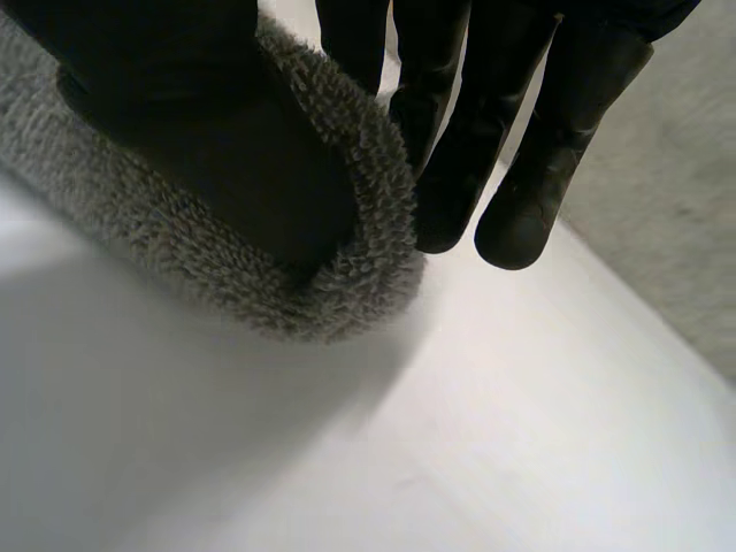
Guess how far the surface at (376, 492) is from the lens. [cm] Answer in JSON.
Answer:
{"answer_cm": 12.3}
Tell me the distance from the viewpoint to the surface at (71, 281). [cm] Answer in JSON.
Answer:
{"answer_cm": 10.7}
How far away does the surface at (343, 429) sit from the point where this was shot? [cm] Answer in JSON.
Answer:
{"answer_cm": 12.9}
What distance is the surface at (438, 66) from the camera at? [cm] Answer in JSON.
Answer:
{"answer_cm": 13.9}
So how far away from us is the surface at (113, 307) in this picture? [cm] Answer in JSON.
Answer:
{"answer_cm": 10.9}
I'd like the distance from the camera to the surface at (105, 313). [cm] Answer in JSON.
Answer:
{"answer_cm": 10.8}
